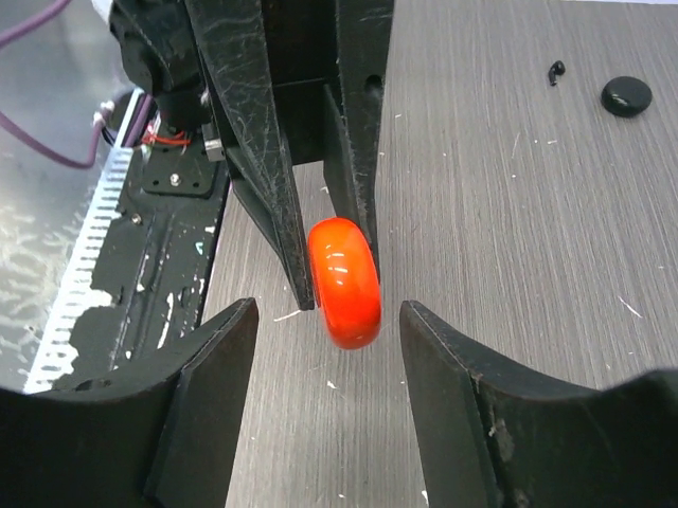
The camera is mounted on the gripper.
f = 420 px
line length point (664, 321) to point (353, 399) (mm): 278
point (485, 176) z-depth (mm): 420
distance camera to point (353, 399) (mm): 329
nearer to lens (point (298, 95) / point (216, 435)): point (216, 435)
